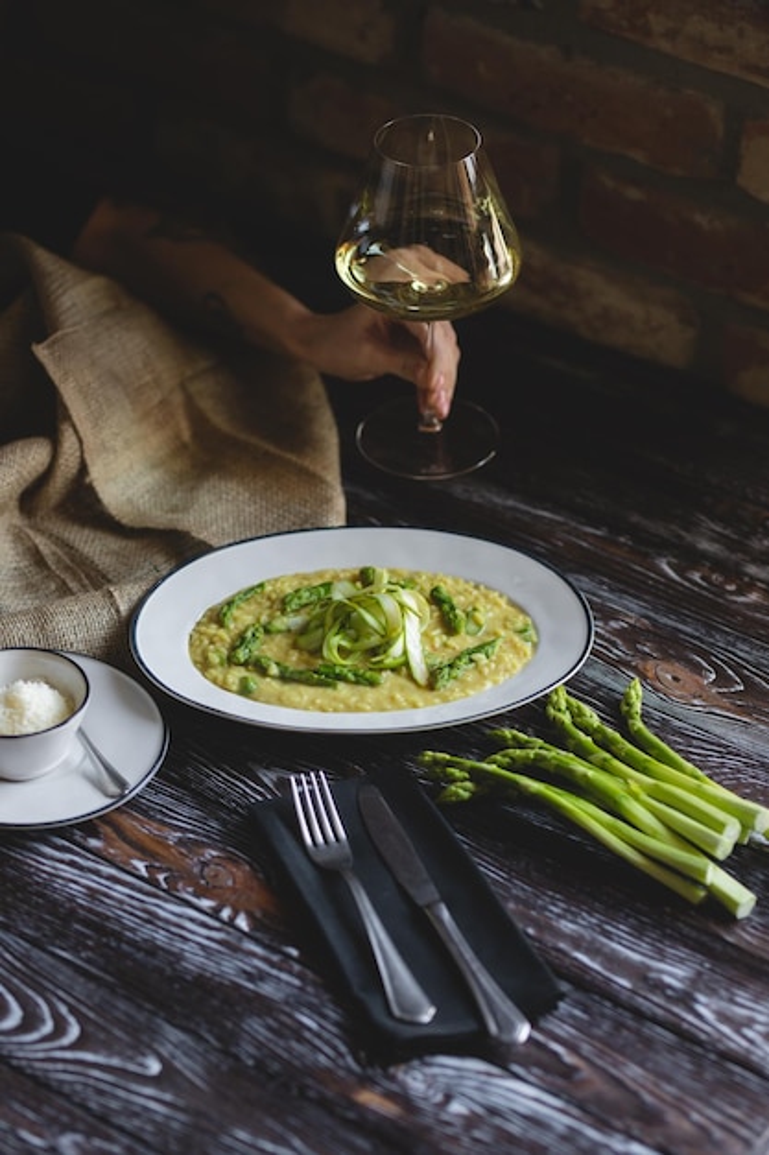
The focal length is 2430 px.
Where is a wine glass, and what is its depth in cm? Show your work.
Location: (428, 275)
Edges: (428, 113), (428, 478)
Apparent size = 478 − 113 = 365 px
Real size ≈ 24.0 cm
Depth = focal length × real size ÷ apparent size = 2430 × 24.0 ÷ 365 = 159.8 cm
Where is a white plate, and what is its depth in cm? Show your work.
Location: (360, 550)
Edges: (135, 624), (589, 617)
Apparent size = √((589 − 135)² + (624 − 617)²) = 454 px
Real size ≈ 29.0 cm
Depth = focal length × real size ÷ apparent size = 2430 × 29.0 ÷ 454 = 155.2 cm
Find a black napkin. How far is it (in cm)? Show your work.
Location: (406, 921)
Edges: (288, 799), (532, 1017)
Apparent size = √((532 − 288)² + (1017 − 799)²) = 327 px
Real size ≈ 17.9 cm
Depth = focal length × real size ÷ apparent size = 2430 × 17.9 ÷ 327 = 133.0 cm
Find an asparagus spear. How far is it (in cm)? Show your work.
Location: (568, 810)
Edges: (425, 751), (705, 888)
Apparent size = √((705 − 425)² + (888 − 751)²) = 312 px
Real size ≈ 17.9 cm
Depth = focal length × real size ÷ apparent size = 2430 × 17.9 ÷ 312 = 139.4 cm
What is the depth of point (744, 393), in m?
1.829
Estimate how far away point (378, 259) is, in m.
1.601
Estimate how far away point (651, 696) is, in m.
1.514
